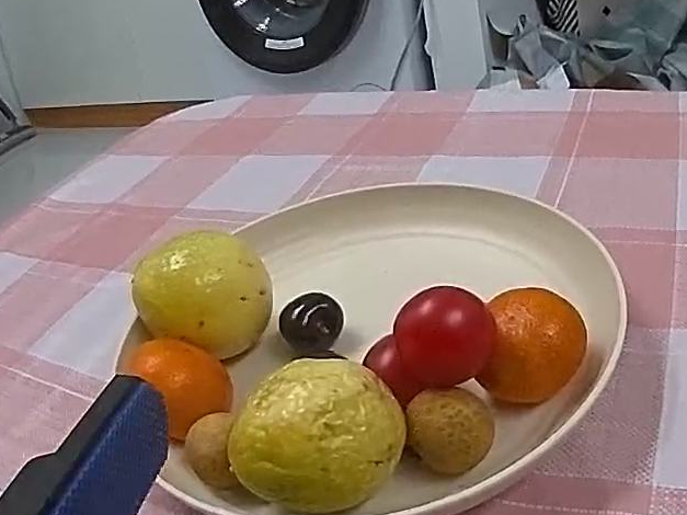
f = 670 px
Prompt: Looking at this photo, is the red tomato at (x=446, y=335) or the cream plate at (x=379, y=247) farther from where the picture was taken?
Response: the cream plate

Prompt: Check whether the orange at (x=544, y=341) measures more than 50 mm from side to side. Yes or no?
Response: no

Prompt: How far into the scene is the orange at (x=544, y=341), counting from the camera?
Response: 22 cm

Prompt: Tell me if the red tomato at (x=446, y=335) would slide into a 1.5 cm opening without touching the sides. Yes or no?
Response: no

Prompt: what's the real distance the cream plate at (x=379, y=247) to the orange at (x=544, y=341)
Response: 14 cm

